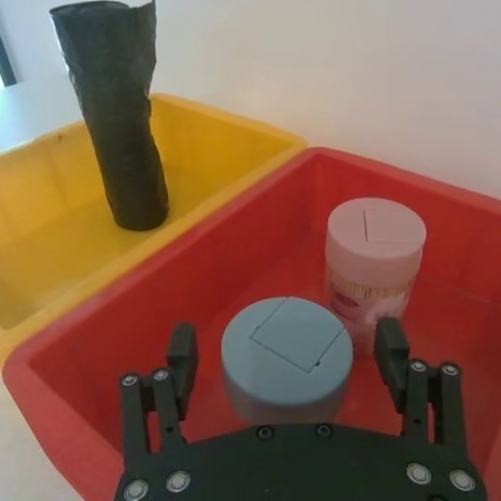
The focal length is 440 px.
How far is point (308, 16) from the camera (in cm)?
33.5
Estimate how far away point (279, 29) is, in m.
0.358
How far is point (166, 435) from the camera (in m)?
0.124
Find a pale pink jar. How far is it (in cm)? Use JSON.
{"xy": [374, 235], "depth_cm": 21.0}
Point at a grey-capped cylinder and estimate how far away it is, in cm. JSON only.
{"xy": [285, 346], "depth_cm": 16.0}
